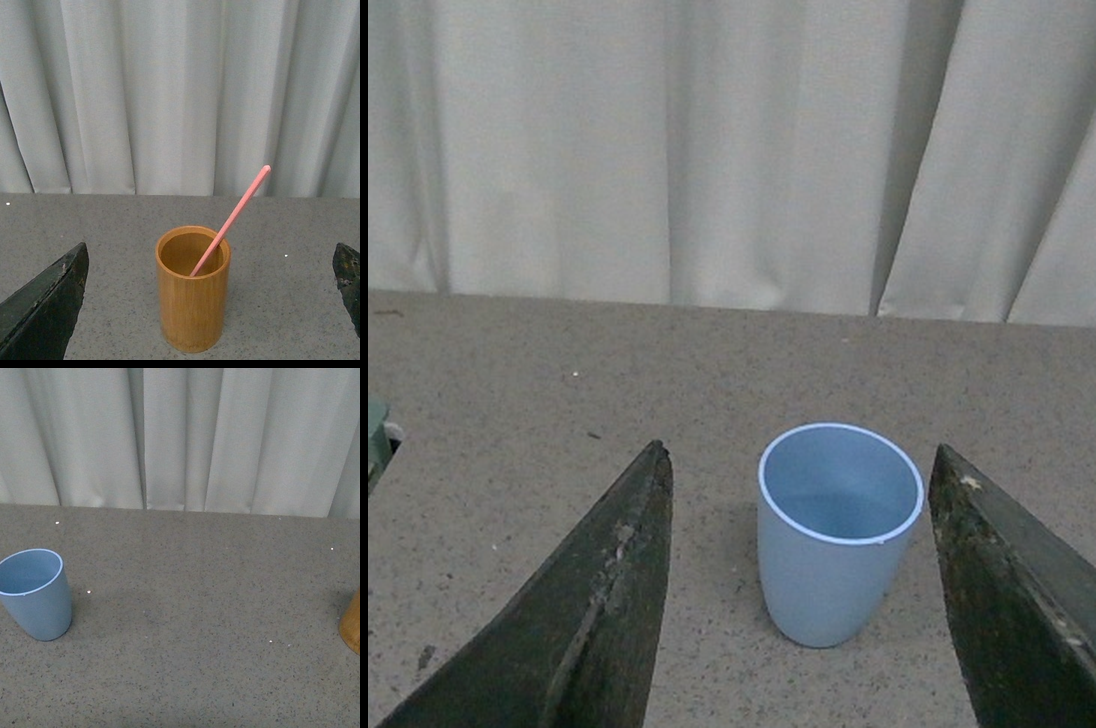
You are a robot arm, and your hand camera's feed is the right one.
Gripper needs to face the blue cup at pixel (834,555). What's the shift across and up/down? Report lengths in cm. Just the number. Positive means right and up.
+3.7, -17.1

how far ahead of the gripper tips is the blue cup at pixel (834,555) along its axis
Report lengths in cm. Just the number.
14.1

